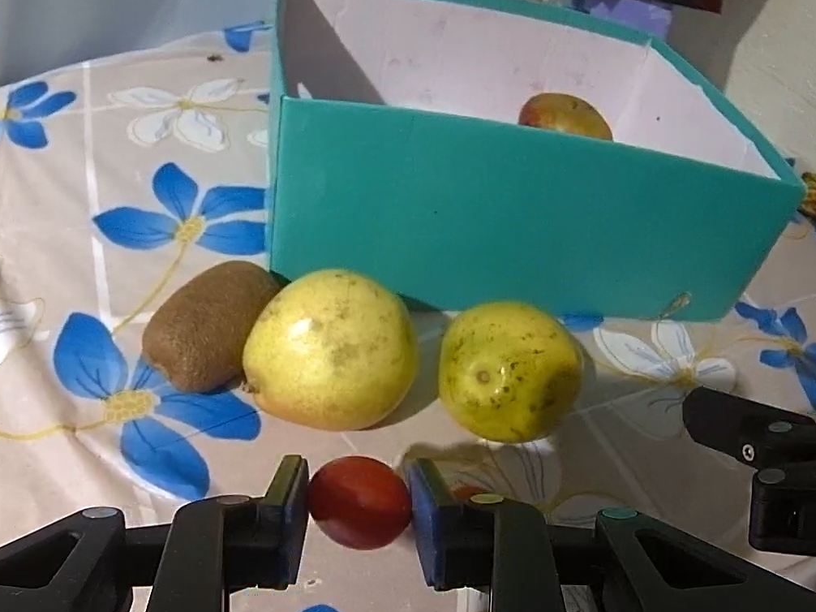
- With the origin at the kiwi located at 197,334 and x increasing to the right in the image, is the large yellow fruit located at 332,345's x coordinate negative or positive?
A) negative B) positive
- B
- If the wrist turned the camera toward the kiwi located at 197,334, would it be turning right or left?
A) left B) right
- A
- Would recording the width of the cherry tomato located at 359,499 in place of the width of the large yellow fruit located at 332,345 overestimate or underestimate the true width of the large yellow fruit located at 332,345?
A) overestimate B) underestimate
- B
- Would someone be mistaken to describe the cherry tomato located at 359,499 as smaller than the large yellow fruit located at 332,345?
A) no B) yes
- A
